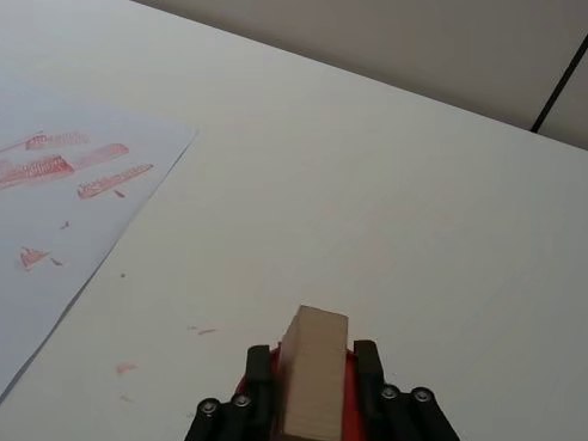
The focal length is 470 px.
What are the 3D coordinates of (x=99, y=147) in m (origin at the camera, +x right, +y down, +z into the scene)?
(-0.112, -0.042, 0.274)

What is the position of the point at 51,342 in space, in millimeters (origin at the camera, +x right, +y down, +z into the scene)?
(-101, 51, 195)

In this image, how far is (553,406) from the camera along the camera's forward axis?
0.682ft

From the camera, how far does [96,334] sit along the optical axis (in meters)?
0.201

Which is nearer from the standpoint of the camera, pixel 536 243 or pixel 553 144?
pixel 536 243

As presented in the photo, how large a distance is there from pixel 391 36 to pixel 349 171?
0.128 metres

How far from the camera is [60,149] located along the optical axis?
0.881ft

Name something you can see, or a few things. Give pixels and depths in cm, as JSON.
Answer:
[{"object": "stamp", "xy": [312, 389], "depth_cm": 14.1}]

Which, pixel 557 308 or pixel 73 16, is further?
pixel 73 16

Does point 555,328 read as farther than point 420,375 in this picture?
Yes

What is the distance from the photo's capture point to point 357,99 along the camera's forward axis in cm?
33.6

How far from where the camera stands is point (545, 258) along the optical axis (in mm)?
267

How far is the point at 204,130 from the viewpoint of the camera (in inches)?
11.63

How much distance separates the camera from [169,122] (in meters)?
0.295

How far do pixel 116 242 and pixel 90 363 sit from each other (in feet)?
0.212

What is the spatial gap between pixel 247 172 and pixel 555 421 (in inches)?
7.90

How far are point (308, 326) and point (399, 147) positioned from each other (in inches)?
7.45

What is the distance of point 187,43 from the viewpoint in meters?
0.352
